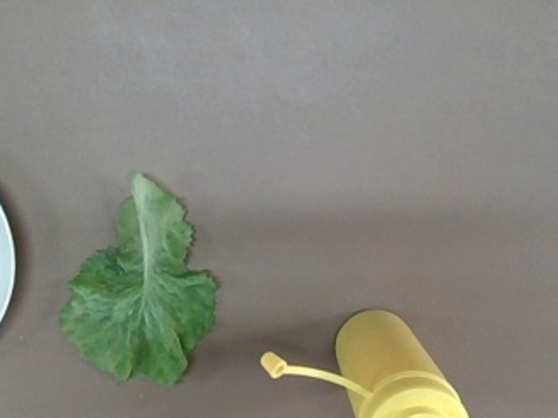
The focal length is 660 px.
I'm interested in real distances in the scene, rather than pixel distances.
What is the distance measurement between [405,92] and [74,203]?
27.3 cm

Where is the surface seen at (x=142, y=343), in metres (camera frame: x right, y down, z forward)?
(-0.111, 0.109, 0.522)

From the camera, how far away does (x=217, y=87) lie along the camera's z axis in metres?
0.515

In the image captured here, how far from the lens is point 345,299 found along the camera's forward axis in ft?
1.768

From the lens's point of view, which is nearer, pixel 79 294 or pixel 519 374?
pixel 79 294

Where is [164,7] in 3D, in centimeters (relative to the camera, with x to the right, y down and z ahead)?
(-8.6, -15.0, 50.6)

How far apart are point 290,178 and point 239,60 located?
0.098m

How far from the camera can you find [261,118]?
51.9 centimetres

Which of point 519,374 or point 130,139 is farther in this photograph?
point 519,374

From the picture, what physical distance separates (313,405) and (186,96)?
27.3cm

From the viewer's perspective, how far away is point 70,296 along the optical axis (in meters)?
0.531

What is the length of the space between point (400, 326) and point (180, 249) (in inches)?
7.09

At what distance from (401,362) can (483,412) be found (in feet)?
0.596

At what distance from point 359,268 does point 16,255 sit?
0.279 metres

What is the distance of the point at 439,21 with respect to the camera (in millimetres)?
514

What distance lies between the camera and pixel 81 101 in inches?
20.18

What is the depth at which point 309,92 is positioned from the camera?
517mm

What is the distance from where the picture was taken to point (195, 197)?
525 mm

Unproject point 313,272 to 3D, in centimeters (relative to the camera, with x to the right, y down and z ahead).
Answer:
(2.7, 5.2, 53.5)

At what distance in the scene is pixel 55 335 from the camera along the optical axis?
21.08 inches
